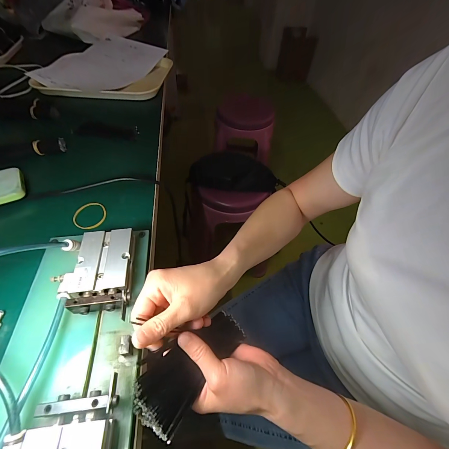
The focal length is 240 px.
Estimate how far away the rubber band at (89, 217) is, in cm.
33.0
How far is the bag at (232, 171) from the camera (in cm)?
79.0
